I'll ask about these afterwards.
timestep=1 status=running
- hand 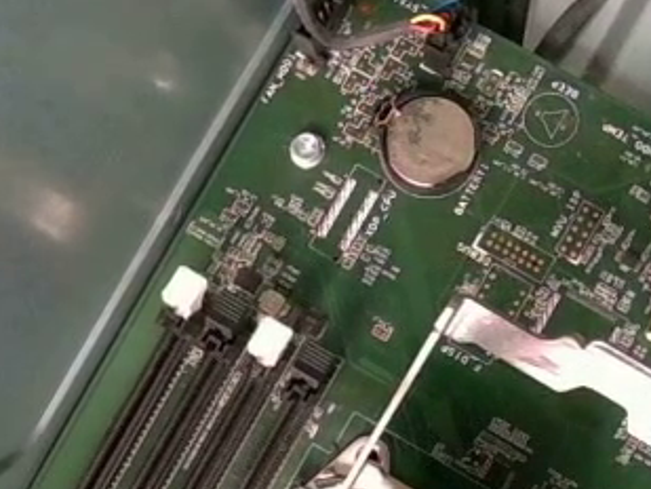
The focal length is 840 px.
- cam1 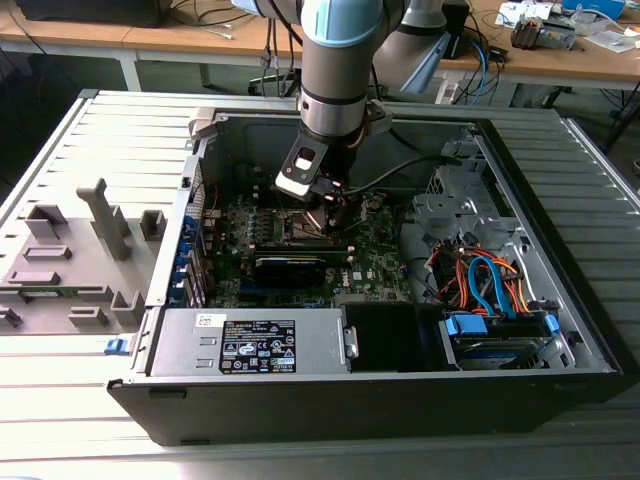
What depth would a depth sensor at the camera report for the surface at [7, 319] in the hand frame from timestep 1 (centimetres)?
14.8
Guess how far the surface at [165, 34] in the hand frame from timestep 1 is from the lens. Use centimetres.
14.9
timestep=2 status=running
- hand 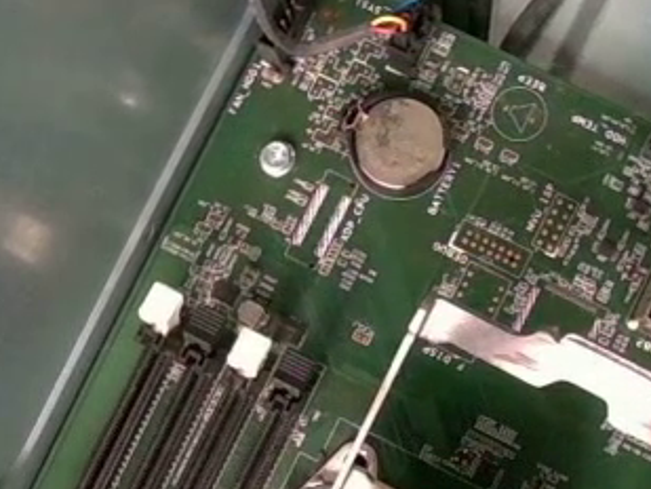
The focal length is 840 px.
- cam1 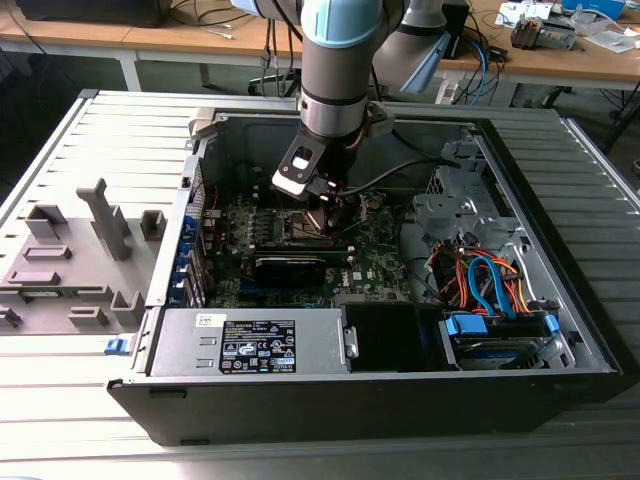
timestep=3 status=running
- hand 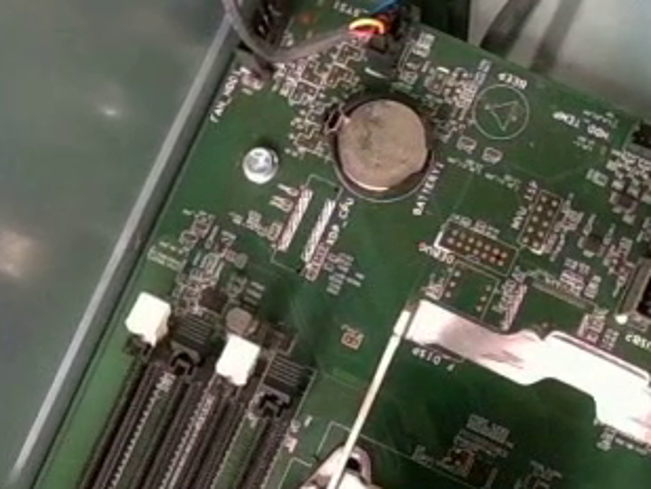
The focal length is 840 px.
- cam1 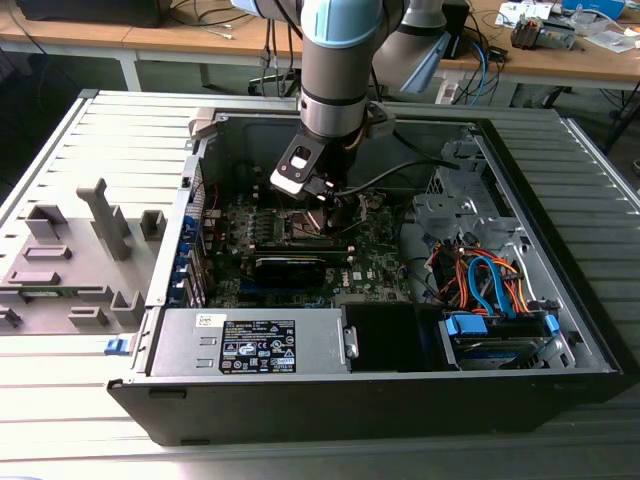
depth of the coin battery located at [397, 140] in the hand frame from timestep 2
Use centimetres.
18.3
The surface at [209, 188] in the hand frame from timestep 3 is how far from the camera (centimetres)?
19.2
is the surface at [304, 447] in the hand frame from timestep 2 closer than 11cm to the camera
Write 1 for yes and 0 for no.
0
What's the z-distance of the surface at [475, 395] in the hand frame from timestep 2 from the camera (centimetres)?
17.8
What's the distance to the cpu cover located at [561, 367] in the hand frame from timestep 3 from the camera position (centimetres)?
17.6
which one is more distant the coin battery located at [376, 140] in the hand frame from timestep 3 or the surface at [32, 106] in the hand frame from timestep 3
coin battery located at [376, 140] in the hand frame from timestep 3
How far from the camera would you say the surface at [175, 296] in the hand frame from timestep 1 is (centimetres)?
17.3
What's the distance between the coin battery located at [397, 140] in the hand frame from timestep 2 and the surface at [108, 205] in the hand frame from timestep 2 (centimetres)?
6.2
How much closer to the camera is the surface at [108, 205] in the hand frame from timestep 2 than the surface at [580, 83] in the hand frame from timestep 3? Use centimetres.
3.0
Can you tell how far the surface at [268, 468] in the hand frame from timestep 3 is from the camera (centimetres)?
18.0
